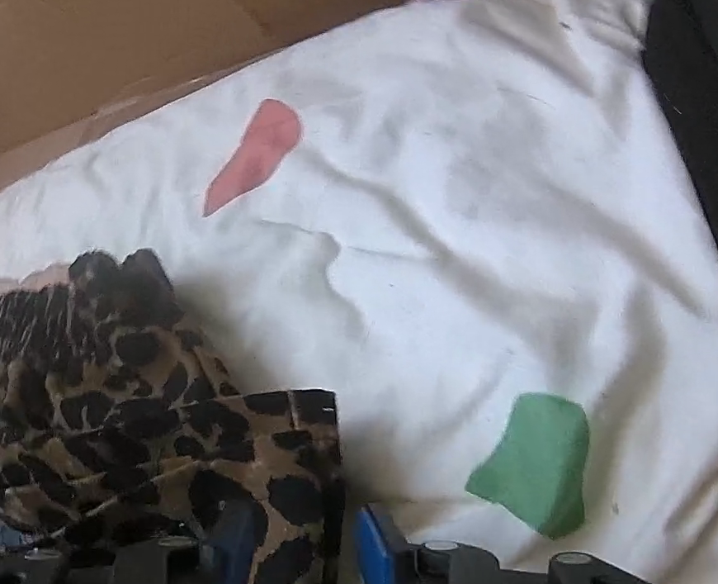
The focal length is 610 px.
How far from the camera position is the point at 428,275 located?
0.776 ft

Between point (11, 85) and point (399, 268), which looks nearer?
point (399, 268)

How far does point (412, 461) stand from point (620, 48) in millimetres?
208

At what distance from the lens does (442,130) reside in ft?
0.899

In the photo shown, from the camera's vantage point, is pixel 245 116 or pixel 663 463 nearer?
pixel 663 463

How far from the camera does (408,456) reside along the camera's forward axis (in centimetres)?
19.6

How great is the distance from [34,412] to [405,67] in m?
0.248

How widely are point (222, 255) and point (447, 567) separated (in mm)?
239

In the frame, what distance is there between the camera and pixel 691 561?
0.144m

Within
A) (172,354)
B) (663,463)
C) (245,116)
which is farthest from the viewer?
(245,116)

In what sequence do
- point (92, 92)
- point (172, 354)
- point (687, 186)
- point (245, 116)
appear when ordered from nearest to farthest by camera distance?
point (687, 186) < point (172, 354) < point (245, 116) < point (92, 92)

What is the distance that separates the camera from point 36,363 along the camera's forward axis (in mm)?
248

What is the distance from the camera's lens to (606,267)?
20.1cm

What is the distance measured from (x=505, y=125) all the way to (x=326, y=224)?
0.306 ft

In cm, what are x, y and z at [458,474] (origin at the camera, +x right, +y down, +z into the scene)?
(3.2, 5.6, 18.3)

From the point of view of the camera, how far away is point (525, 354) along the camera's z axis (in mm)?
196

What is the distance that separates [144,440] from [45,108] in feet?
1.559

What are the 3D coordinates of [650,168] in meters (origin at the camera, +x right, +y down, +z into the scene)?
(0.112, -0.050, 0.213)

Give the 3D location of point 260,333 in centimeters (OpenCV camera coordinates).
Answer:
(-4.2, 1.8, 26.1)

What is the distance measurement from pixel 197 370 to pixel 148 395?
24 millimetres

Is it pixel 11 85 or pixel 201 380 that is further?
pixel 11 85

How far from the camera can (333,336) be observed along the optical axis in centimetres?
24.2

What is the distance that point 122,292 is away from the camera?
25.1 centimetres
